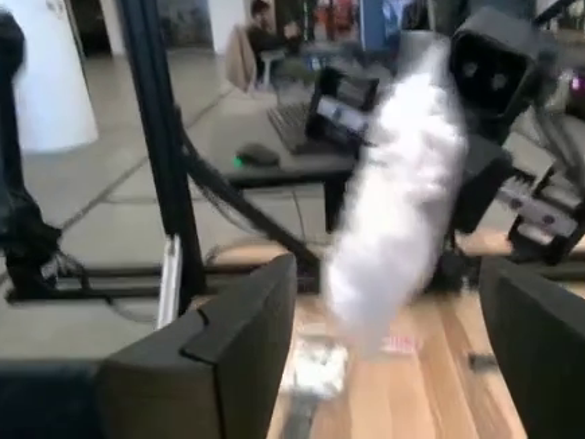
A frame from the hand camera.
Measured from the fingertips, the bag near [396, 210] is 3.6 centimeters away.
